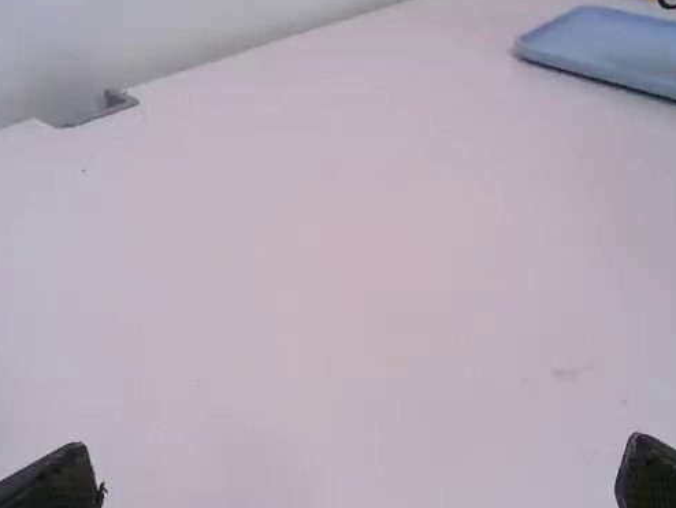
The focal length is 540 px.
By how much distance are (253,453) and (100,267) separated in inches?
5.11

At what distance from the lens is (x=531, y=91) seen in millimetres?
492

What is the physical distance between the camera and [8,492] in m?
0.07

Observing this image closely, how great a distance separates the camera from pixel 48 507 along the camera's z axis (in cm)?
8.0

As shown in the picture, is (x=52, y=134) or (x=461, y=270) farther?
(x=52, y=134)

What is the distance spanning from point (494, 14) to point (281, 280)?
58.9cm

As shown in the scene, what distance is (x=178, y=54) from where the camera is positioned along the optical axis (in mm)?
485

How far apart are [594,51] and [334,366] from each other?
54.0 centimetres

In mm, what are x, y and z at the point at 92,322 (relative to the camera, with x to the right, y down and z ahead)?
(-107, 30, 234)

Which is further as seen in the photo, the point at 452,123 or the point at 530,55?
the point at 530,55

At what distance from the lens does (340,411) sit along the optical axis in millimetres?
206

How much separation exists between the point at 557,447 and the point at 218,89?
36.8 cm

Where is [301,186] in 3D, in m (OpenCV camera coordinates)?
(-0.022, -0.041, 0.333)

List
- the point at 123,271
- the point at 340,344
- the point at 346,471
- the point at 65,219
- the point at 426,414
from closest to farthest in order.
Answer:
the point at 346,471
the point at 426,414
the point at 340,344
the point at 123,271
the point at 65,219

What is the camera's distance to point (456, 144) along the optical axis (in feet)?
1.29

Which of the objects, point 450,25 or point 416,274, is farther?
point 450,25

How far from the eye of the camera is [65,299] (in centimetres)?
24.5

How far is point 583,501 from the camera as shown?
18.2cm

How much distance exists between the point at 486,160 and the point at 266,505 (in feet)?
0.93

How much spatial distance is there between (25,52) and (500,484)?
1.334 feet

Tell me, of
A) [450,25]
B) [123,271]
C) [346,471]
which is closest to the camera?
[346,471]

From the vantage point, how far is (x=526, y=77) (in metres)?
0.52

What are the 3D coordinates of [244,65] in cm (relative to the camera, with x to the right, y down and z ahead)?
(-8.5, -17.1, 49.3)
